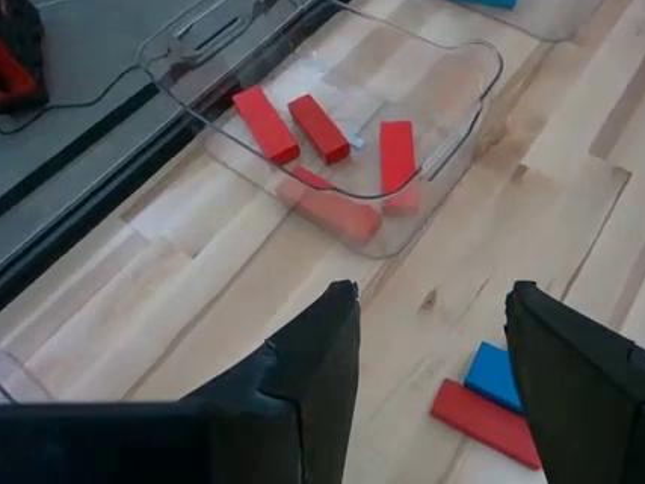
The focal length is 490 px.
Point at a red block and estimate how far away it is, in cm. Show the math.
Location: (478, 416)
Edge pixels: (482, 442), (500, 408)
Span in pixels = sqrt((500 - 482)^2 + (442 - 408)^2) = 38 px
True span ≈ 2.4 cm
Depth = focal length * true span / span in pixels = 490 * 2.4 / 38 = 30.9 cm
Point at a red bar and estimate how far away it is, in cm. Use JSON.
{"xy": [322, 133], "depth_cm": 44.2}
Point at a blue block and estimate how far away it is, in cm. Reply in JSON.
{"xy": [487, 380], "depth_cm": 31.3}
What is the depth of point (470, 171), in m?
0.435
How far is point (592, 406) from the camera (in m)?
0.068
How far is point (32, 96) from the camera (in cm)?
165.5
